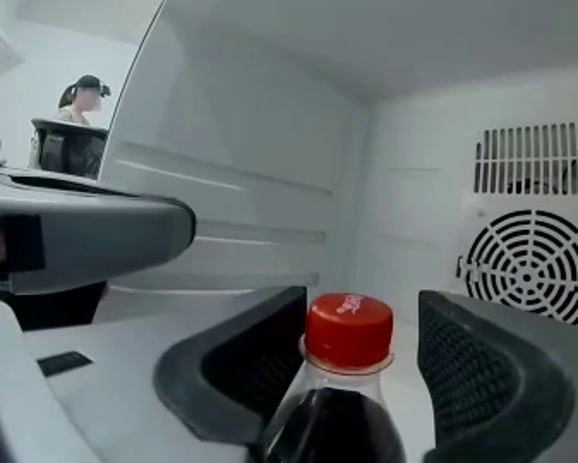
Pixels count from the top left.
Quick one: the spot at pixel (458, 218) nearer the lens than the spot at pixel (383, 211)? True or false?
True.
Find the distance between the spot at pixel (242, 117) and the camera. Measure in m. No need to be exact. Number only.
0.19
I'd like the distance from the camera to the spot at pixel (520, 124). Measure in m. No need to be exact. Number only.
0.12
